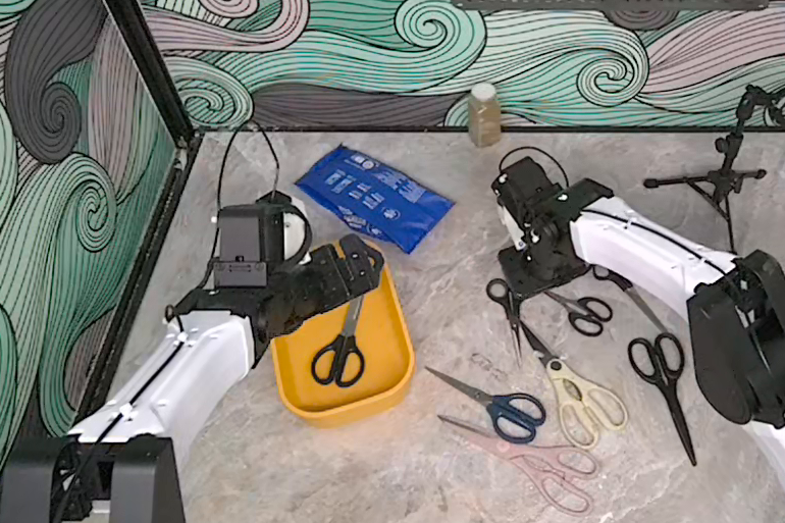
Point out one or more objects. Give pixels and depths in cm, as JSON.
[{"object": "large black scissors", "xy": [647, 358], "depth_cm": 96.9}, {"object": "blue handled scissors", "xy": [515, 416], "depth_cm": 91.2}, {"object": "black mini tripod", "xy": [722, 181], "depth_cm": 107.6}, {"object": "small beige bottle", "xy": [483, 111], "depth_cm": 115.7}, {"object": "blue snack packet", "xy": [376, 200], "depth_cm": 110.6}, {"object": "pink handled scissors", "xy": [560, 471], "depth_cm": 87.1}]
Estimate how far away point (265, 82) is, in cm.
119.5
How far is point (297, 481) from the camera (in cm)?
86.8
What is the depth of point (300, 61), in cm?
116.4
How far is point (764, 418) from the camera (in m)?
0.632
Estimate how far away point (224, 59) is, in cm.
117.2
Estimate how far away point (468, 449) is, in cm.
89.5
